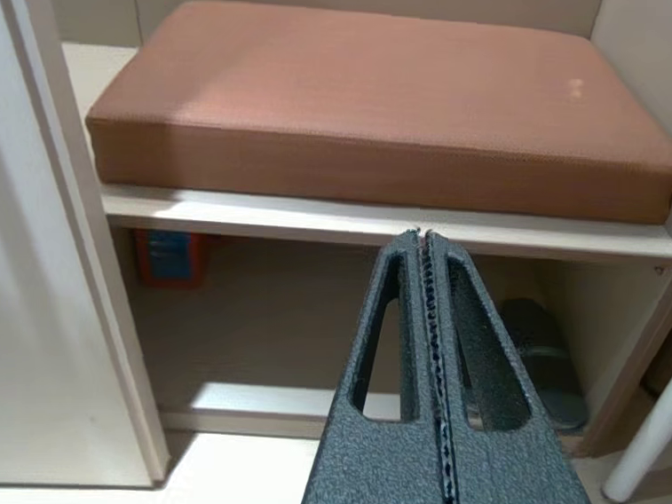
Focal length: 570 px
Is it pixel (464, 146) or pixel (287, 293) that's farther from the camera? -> Pixel (287, 293).
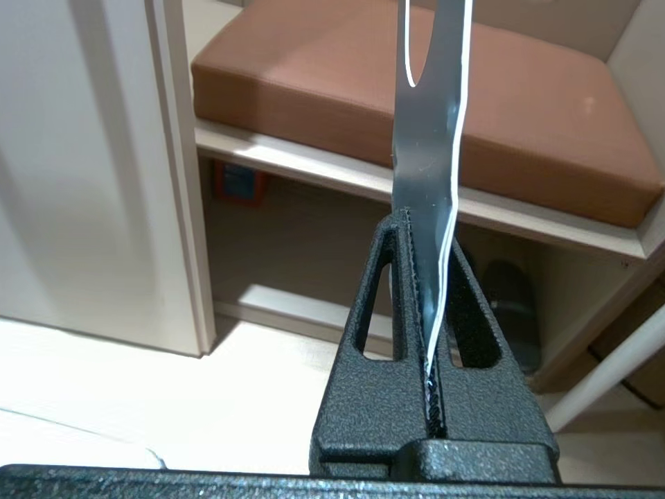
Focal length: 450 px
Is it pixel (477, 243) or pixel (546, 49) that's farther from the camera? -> Pixel (477, 243).
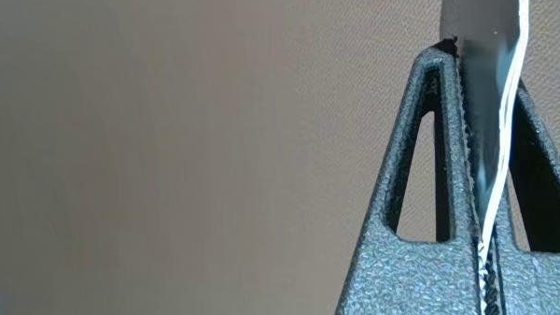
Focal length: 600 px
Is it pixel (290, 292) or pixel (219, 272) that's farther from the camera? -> Pixel (219, 272).
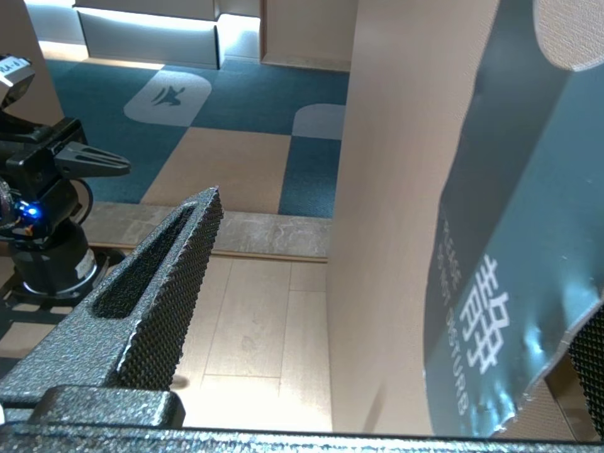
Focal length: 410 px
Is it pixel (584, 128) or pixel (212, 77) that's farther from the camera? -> Pixel (212, 77).
